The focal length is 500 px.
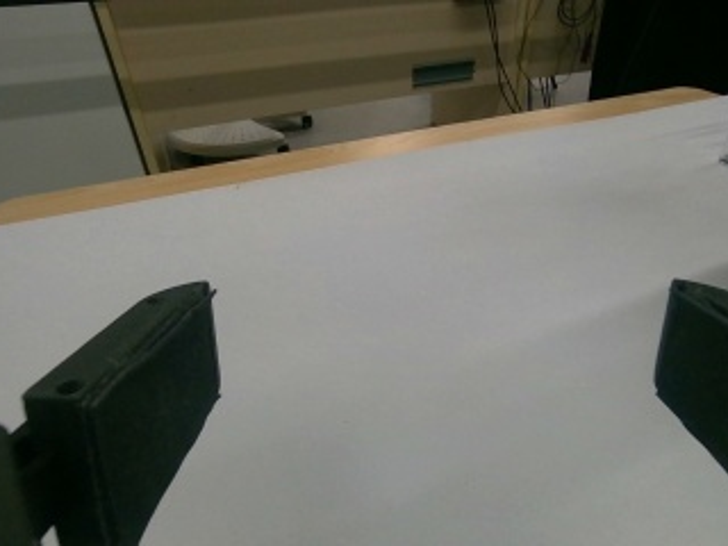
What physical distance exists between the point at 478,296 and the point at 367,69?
1.31 meters

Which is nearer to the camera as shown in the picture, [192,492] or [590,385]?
[192,492]

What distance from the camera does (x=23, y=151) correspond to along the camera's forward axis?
1219 millimetres

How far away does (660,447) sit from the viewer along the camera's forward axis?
189 millimetres

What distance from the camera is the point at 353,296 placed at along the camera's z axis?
0.903 feet

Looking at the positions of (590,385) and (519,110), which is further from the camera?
(519,110)

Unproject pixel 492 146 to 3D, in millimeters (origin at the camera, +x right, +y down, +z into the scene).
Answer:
(115, -113, 438)

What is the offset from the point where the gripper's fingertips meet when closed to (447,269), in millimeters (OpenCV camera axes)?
(36, -10, 179)

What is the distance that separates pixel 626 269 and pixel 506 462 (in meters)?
0.16

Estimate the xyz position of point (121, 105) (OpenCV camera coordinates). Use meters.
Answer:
(-0.602, -0.417, 1.247)

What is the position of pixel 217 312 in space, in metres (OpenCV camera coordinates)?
(-0.079, 0.022, 0.270)

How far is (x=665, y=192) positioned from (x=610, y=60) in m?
1.42

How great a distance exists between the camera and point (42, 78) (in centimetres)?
115.8

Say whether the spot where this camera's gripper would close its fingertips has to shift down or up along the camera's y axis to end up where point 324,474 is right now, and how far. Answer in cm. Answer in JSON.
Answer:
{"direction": "down", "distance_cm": 6.9}

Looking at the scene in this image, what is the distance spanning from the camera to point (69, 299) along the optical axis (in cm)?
28.4

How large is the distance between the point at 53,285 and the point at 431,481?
0.25 meters

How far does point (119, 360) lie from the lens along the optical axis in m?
0.07

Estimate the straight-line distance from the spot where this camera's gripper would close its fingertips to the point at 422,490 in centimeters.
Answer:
10.0

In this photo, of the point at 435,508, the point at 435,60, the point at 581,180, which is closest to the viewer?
the point at 435,508

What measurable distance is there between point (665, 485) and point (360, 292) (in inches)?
6.56

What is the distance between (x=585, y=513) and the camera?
170 millimetres

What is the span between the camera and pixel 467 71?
1.54 metres

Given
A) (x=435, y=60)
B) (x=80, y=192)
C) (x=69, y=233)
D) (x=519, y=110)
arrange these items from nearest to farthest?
(x=69, y=233), (x=80, y=192), (x=435, y=60), (x=519, y=110)

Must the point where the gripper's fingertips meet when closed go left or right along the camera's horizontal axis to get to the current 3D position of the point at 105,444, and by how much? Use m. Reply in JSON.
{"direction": "left", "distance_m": 0.046}

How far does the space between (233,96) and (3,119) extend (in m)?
0.53

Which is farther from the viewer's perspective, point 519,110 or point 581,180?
point 519,110

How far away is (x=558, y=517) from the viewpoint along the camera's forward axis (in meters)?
0.17
